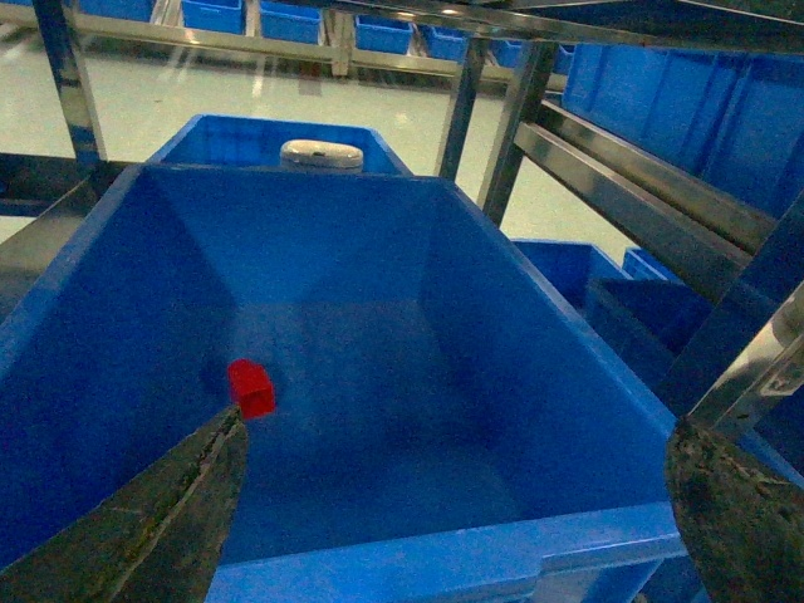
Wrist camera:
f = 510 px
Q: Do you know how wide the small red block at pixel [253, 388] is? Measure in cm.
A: Something like 3.5 centimetres.
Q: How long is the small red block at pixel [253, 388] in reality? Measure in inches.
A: Somewhere around 2.2 inches.
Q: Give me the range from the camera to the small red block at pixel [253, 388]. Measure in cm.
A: I'd say 45.6 centimetres.
